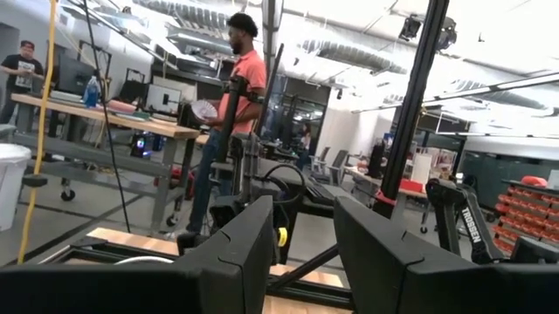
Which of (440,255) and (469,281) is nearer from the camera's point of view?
(469,281)

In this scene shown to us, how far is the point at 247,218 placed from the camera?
0.084 meters

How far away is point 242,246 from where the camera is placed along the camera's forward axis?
66 millimetres

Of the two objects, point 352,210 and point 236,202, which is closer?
point 352,210

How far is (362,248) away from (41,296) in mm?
70

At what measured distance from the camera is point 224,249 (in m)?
0.065

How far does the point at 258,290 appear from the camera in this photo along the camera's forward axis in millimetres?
79

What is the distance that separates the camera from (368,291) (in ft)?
0.253

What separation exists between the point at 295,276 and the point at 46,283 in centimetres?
77.7

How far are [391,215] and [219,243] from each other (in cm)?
74.1

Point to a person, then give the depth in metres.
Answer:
[251, 68], 1.843 metres

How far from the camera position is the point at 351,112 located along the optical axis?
5485mm

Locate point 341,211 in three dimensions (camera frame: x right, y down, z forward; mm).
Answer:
(20, 17, 94)

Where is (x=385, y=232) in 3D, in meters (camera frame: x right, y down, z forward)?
(0.027, 0.019, 0.074)

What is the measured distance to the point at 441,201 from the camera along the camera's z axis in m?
0.641

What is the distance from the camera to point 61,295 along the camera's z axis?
3.4 centimetres

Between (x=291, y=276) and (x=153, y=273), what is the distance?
775 mm

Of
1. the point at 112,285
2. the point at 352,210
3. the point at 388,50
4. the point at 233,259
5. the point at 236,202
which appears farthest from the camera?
the point at 388,50
